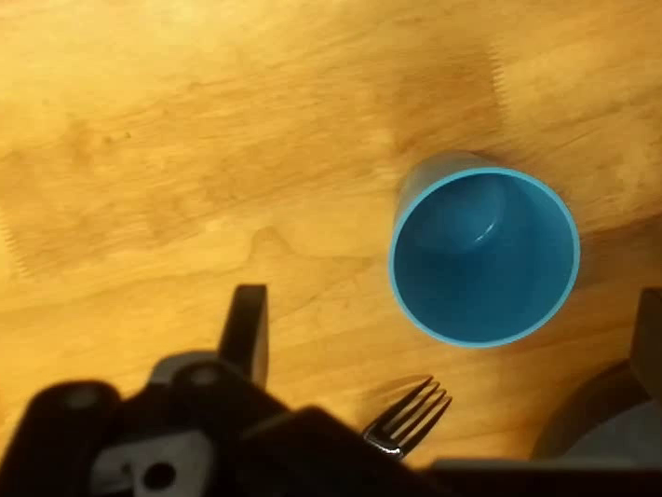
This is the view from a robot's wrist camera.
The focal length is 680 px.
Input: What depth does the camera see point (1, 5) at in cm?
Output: 32.9
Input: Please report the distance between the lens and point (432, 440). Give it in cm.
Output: 40.9
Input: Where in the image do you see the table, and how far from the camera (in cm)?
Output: (187, 203), 36.2 cm
